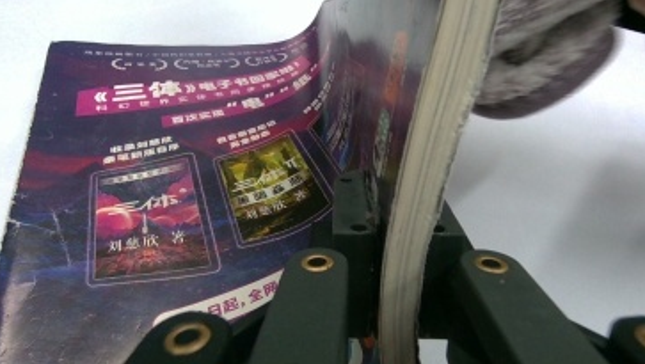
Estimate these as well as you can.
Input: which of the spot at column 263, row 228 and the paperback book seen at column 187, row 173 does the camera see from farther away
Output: The more distant is the paperback book seen at column 187, row 173.
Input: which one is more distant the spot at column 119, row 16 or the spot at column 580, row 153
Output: The spot at column 119, row 16, by depth.
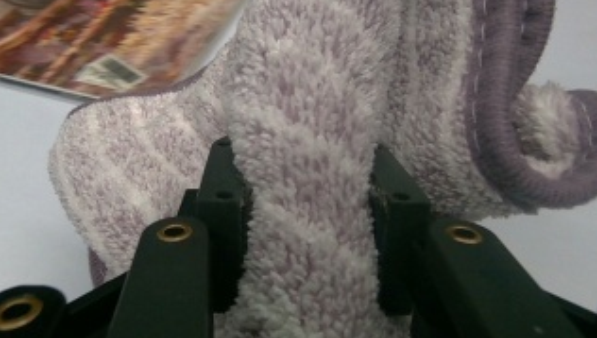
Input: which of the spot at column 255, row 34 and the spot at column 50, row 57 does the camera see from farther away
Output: The more distant is the spot at column 50, row 57.
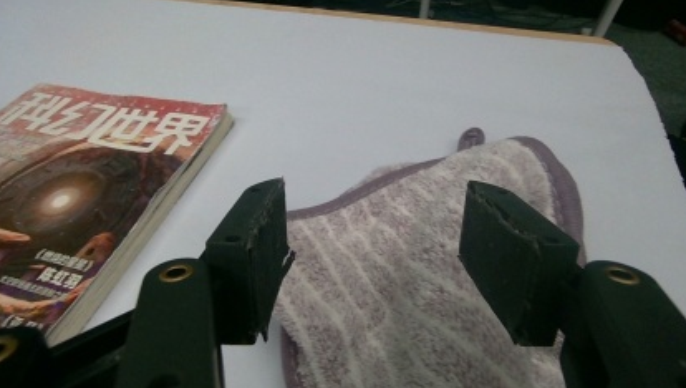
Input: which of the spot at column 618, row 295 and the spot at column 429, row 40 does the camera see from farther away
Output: The more distant is the spot at column 429, row 40.
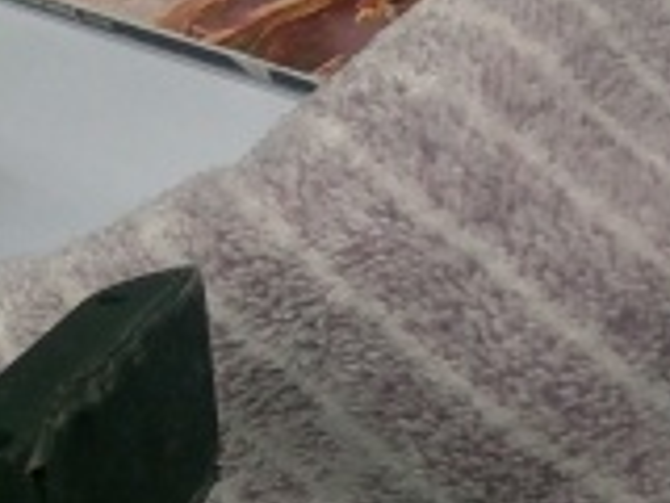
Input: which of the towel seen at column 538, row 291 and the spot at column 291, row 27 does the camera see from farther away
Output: The more distant is the spot at column 291, row 27.
